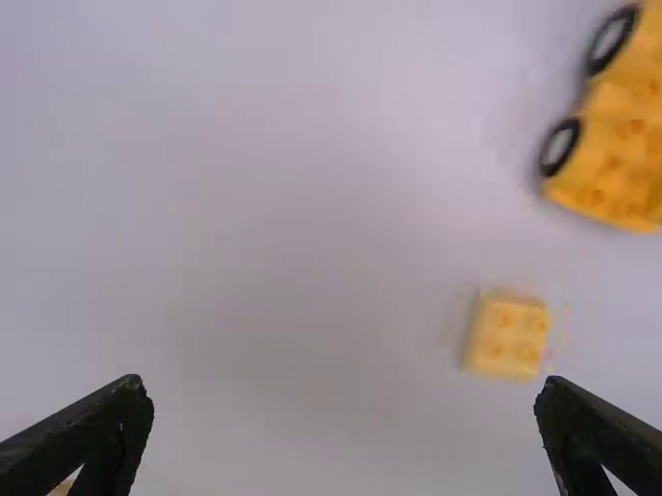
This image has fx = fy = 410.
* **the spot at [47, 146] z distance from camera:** 219 millimetres
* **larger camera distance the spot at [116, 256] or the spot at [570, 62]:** The spot at [116, 256]
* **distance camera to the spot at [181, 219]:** 222 millimetres
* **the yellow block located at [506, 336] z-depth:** 202 millimetres
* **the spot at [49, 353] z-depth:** 247 millimetres
